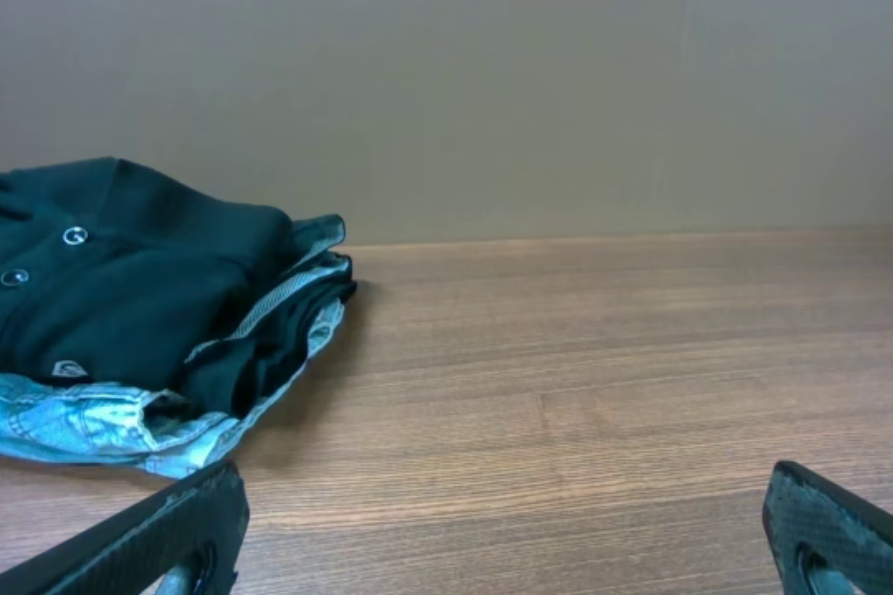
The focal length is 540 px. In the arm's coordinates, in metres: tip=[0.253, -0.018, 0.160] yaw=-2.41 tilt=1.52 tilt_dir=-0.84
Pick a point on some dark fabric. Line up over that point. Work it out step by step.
Dark fabric: at (129, 296)
Going straight down, the gripper lands: below the image
Error right in the image ≈ -0.206 m
Error up in the image ≈ 0.185 m
Image right, in the arm's axes = (cos(yaw), sin(yaw)) = (cos(-2.41), sin(-2.41)) = (-0.744, -0.668)
Image up, in the arm's axes = (-sin(yaw), cos(yaw)) = (0.668, -0.744)
Move = error right × image right + error up × image up = -0.206 × (-0.744, -0.668) + 0.185 × (0.668, -0.744) = (0.277, 0.000) m
Goal = tip + move = (0.253, -0.018) + (0.277, 0.000) = (0.530, -0.018) m
Distance to move = √(0.277² + 0.000²) = 0.277 m
Lined up before the move (within 0.02 m)? 0.277 ≥ 0.02, so no
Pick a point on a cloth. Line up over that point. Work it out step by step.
Cloth: at (96, 422)
Going straight down, the gripper lands: below the image
Error right in the image ≈ -0.216 m
Error up in the image ≈ 0.146 m
Image right, in the arm's axes = (cos(yaw), sin(yaw)) = (cos(-2.41), sin(-2.41)) = (-0.744, -0.668)
Image up, in the arm's axes = (-sin(yaw), cos(yaw)) = (0.668, -0.744)
Move = error right × image right + error up × image up = -0.216 × (-0.744, -0.668) + 0.146 × (0.668, -0.744) = (0.258, 0.036) m
Goal = tip + move = (0.253, -0.018) + (0.258, 0.036) = (0.511, 0.018) m
Distance to move = √(0.258² + 0.036²) = 0.260 m
Lined up before the move (within 0.02 m)? 0.260 ≥ 0.02, so no
